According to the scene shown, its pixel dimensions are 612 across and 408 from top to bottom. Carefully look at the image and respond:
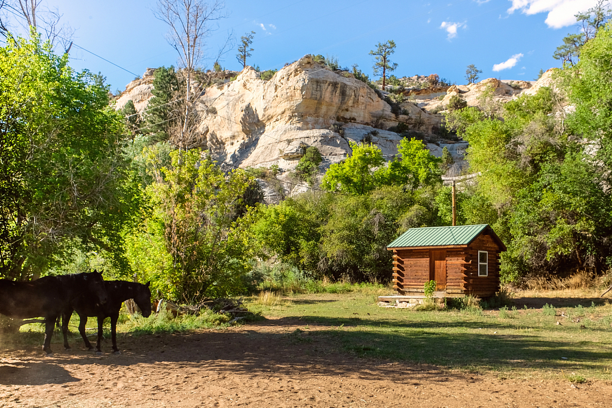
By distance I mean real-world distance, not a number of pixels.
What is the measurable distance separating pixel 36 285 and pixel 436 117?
70.9 m

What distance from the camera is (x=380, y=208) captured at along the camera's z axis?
30484 millimetres

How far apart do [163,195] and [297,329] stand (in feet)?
17.9

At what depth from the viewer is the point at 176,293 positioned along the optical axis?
40.4 feet

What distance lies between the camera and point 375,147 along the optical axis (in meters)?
40.3

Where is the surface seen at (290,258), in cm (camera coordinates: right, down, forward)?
(-119, 422, 3247)

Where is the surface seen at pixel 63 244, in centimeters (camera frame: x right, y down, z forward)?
(-520, 88, 894)

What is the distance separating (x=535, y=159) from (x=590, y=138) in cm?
442

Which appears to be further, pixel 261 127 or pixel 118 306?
pixel 261 127

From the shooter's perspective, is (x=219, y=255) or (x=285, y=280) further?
(x=285, y=280)

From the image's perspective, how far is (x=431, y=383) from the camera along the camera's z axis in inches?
258

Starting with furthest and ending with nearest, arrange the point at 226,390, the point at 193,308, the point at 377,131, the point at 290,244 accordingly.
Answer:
the point at 377,131
the point at 290,244
the point at 193,308
the point at 226,390

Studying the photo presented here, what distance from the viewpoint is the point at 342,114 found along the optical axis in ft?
201

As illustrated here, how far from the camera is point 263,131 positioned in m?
61.2

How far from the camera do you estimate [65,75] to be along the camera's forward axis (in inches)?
379

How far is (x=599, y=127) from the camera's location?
2150 cm

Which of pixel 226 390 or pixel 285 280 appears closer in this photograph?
pixel 226 390

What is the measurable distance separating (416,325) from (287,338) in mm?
5181

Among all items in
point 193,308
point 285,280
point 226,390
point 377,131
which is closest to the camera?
point 226,390

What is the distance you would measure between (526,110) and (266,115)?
124 feet

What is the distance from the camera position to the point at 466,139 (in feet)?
108

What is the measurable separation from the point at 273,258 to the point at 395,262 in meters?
15.5

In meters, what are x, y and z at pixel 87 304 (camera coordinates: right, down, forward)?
(-4.33, 2.00, 8.26)
